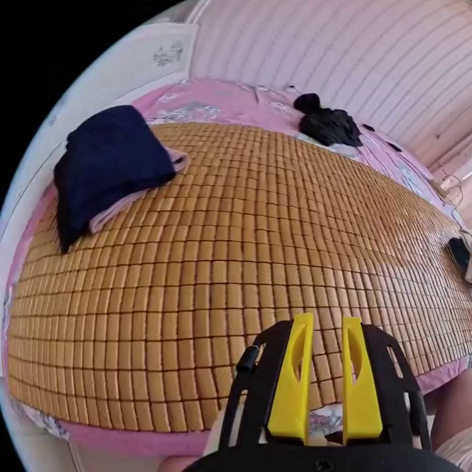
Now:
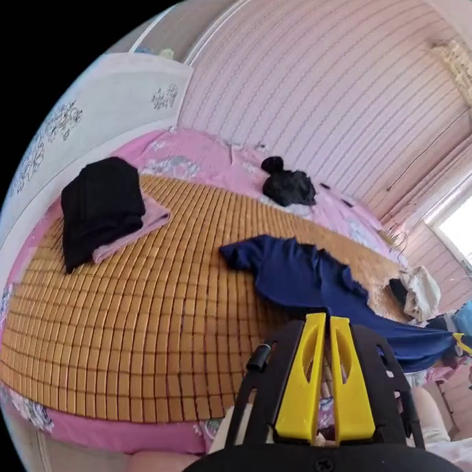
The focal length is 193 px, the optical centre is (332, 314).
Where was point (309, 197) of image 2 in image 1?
[354, 137]
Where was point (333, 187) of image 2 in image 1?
[376, 129]
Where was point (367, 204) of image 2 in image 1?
[414, 150]
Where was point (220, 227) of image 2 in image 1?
[253, 167]
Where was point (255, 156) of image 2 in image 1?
[285, 96]
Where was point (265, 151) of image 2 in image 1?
[296, 91]
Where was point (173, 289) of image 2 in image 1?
[195, 249]
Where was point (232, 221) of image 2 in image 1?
[267, 161]
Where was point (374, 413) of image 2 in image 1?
on the gripper
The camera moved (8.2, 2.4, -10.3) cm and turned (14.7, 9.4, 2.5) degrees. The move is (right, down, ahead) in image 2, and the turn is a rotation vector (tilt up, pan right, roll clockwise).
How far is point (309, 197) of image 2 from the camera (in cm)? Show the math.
Same point in image 1: (354, 137)
Lens distortion: too large to triangulate
Depth by eye ≈ 108.9 cm
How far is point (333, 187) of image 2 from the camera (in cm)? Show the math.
Same point in image 1: (376, 129)
Lens distortion: too large to triangulate
Depth by eye ≈ 175.4 cm
